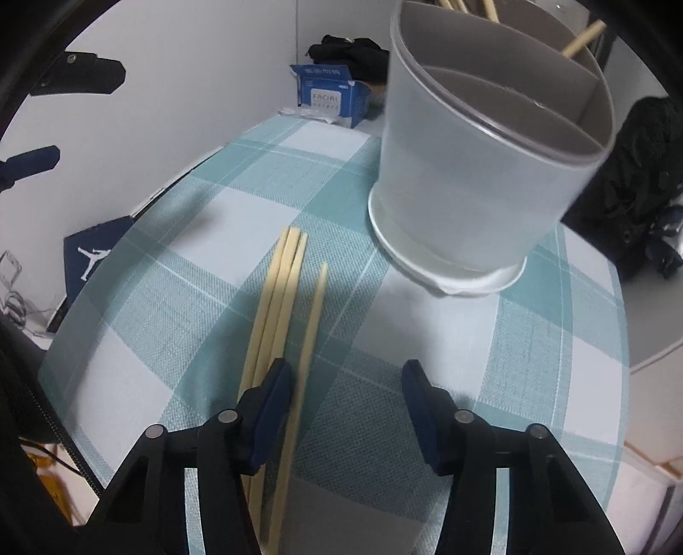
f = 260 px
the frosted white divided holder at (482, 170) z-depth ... 7.9cm
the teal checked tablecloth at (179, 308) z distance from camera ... 13.6cm
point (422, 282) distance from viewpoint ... 15.5cm
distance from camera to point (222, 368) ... 12.2cm
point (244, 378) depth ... 11.9cm
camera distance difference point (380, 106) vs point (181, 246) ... 114.7cm
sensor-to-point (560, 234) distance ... 19.5cm
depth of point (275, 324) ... 13.5cm
